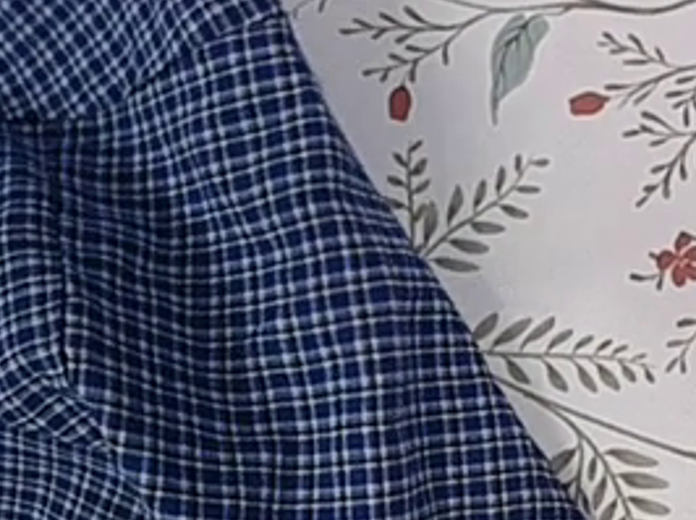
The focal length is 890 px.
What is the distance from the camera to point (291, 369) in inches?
7.61

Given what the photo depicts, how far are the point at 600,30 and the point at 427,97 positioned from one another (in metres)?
0.052

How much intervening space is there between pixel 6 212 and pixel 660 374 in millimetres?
161

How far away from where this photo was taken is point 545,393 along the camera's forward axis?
8.52 inches

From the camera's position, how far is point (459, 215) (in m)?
0.228

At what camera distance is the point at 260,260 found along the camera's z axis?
0.655ft

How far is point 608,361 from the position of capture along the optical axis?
21.5 cm

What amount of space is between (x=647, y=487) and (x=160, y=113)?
0.494 ft

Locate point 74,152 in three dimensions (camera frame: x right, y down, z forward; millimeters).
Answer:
(-66, -26, 210)

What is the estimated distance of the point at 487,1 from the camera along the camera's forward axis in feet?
0.783

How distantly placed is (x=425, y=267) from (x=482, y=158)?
0.132 feet

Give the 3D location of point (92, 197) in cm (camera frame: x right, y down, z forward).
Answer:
(-5.9, -1.5, 20.2)

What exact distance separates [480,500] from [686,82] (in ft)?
0.396

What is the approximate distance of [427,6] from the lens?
24.1cm

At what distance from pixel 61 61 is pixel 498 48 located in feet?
0.379

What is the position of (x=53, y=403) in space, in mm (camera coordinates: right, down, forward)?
(-62, 31, 180)

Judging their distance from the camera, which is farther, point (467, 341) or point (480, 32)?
point (480, 32)

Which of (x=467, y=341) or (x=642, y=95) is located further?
(x=642, y=95)

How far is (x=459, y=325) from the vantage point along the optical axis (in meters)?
0.207

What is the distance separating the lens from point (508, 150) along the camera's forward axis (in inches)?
9.04
